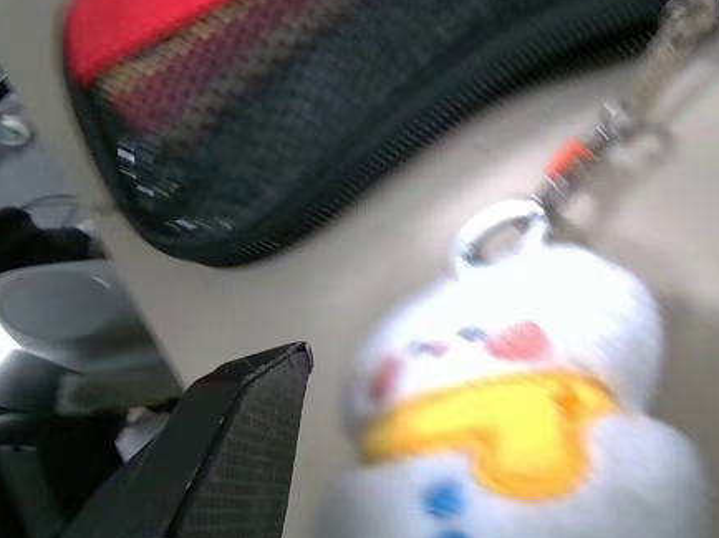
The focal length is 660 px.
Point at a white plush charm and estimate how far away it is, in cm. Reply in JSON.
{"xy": [521, 513], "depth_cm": 8.6}
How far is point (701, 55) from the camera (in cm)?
13.9
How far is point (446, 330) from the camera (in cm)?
10.8
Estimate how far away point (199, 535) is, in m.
0.063
